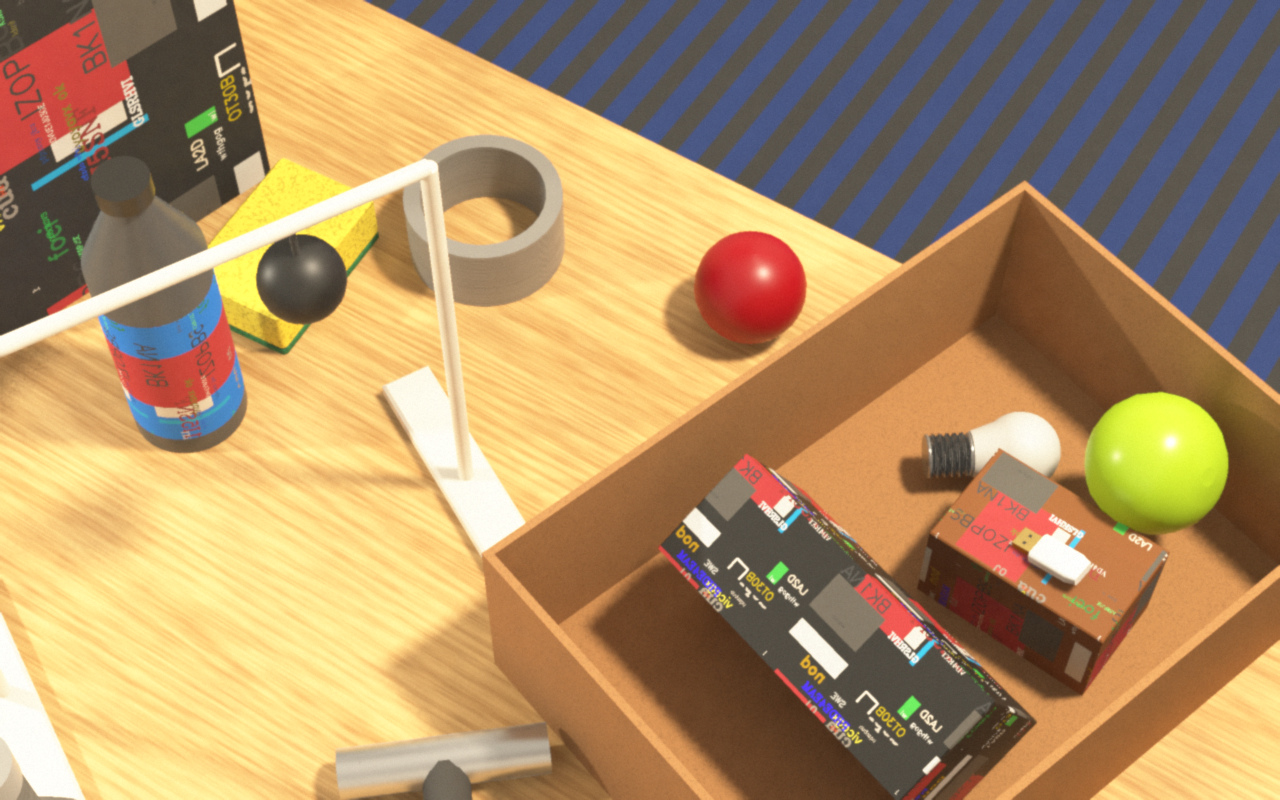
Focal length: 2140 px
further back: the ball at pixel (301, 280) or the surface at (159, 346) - the surface at (159, 346)
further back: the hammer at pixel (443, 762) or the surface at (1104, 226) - the surface at (1104, 226)
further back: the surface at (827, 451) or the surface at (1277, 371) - the surface at (1277, 371)
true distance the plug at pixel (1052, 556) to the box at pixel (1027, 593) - 2 cm
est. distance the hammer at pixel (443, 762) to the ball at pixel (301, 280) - 27 cm
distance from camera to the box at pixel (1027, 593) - 111 cm
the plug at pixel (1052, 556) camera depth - 111 cm
